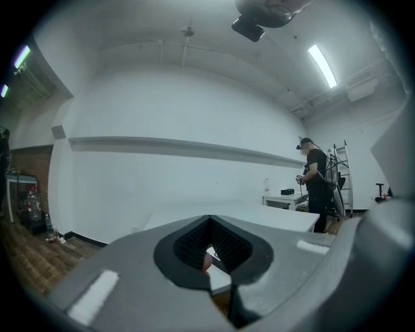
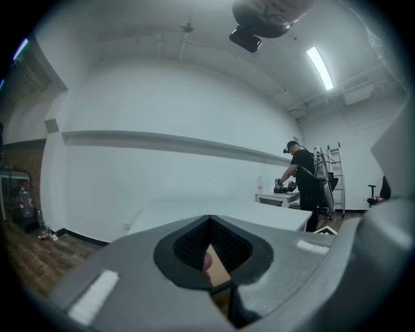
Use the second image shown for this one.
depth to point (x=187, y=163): 1.19 metres
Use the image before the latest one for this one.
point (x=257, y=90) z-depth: 1.74 metres
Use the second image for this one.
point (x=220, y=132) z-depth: 1.27 metres
